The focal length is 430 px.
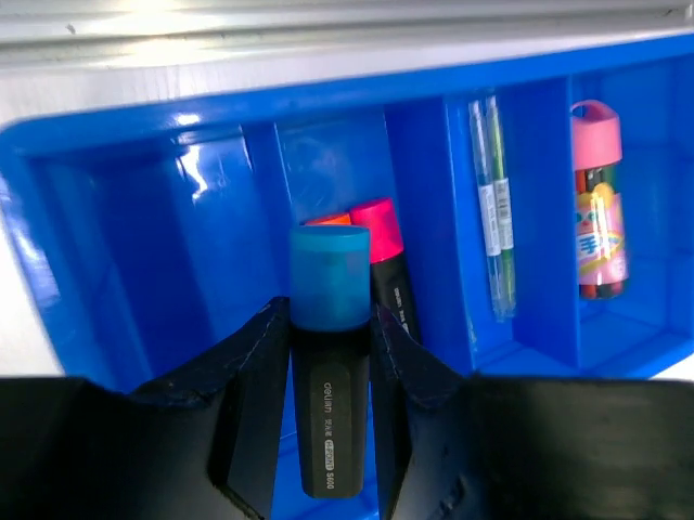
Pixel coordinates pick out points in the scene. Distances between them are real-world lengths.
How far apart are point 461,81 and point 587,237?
0.170 meters

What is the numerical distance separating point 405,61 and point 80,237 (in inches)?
7.84

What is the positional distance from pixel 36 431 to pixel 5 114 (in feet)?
0.689

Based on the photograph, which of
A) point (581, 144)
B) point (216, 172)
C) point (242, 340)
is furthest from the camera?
point (581, 144)

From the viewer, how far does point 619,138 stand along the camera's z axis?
0.278 m

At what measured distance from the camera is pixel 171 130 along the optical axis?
135 mm

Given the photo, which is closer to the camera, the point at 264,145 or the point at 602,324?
the point at 264,145

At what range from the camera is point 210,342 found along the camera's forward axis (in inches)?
9.10

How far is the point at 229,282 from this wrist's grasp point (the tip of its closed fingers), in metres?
0.098

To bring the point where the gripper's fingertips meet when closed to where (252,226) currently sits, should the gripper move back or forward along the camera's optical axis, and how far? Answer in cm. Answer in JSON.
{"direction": "forward", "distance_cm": 7.9}

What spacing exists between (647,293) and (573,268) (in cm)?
8.6

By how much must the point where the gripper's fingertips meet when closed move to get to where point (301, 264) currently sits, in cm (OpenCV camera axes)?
(-0.7, -1.6, -2.5)

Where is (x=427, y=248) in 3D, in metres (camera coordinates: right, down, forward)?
(0.046, -0.009, 0.243)

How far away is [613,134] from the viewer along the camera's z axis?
267mm

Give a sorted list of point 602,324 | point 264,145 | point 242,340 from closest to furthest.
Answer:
1. point 242,340
2. point 264,145
3. point 602,324

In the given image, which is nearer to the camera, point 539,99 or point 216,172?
point 216,172

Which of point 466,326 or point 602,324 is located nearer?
point 466,326

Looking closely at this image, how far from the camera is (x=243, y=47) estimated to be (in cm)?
23.3

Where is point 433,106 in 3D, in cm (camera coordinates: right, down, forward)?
(4.1, -7.6, 20.4)

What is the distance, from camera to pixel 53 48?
0.199m

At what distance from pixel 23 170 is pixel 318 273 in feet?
0.293

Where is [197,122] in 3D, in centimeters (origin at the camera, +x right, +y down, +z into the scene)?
(-4.8, -4.6, 13.7)

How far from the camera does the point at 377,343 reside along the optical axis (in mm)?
106

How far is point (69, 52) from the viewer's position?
0.202m

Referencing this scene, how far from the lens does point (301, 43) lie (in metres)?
0.244

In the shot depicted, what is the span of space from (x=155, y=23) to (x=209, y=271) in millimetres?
130

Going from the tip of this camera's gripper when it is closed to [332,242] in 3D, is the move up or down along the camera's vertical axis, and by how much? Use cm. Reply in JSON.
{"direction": "up", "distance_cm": 2.3}
